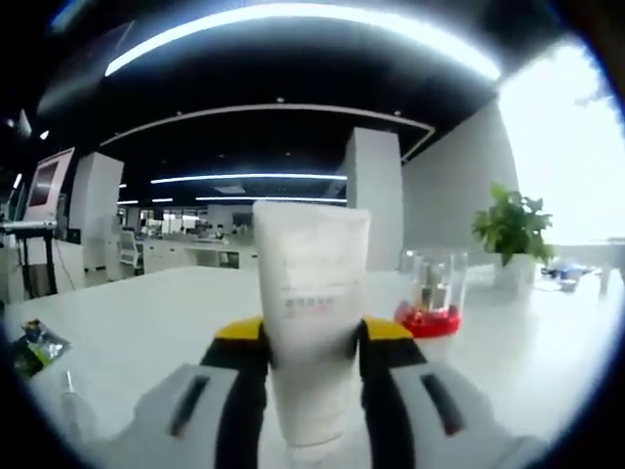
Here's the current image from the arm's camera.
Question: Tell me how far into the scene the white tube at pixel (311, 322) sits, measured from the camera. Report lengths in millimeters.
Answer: 84 mm

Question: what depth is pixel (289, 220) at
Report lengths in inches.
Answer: 3.4 in

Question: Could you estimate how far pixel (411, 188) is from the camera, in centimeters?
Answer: 346.6 cm

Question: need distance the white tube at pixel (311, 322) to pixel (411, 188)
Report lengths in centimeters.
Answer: 396.4 cm

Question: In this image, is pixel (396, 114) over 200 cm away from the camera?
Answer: yes

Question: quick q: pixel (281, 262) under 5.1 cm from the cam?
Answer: no

